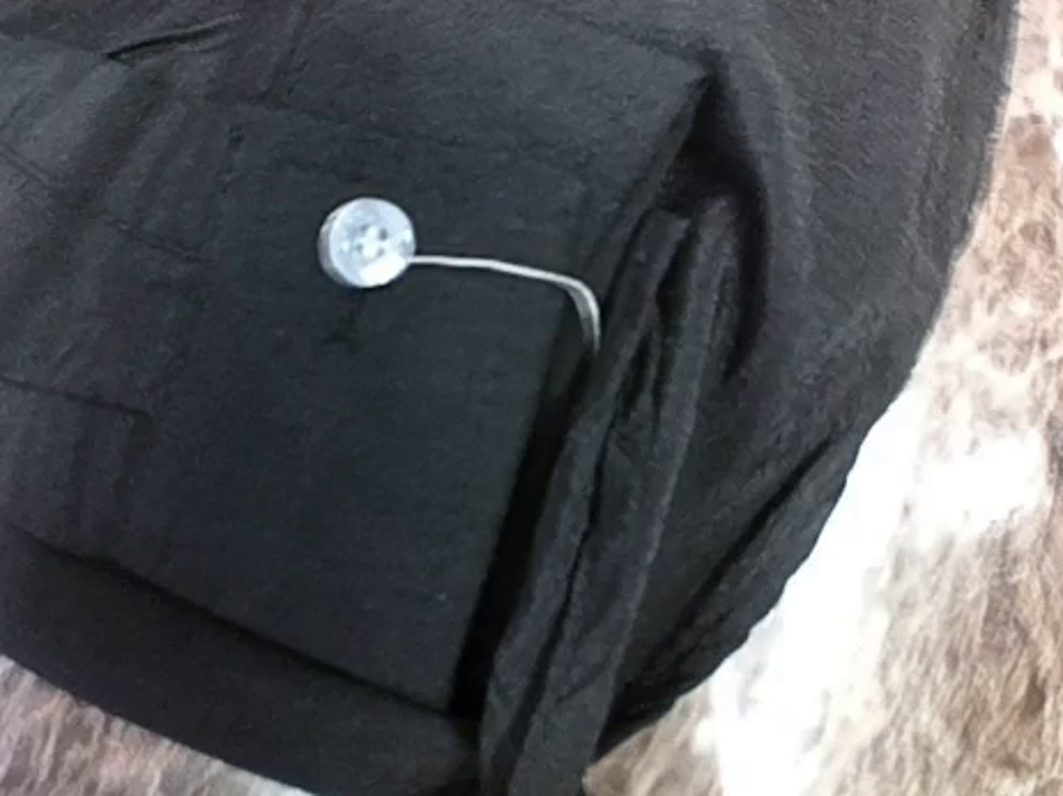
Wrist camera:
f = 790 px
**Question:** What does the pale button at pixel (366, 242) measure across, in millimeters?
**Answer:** 13 millimeters

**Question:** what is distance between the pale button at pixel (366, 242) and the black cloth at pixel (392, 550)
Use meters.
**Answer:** 0.040 meters

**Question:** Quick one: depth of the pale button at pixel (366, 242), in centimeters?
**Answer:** 10.2 centimeters

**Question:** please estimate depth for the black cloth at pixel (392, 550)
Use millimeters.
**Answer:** 96 millimeters

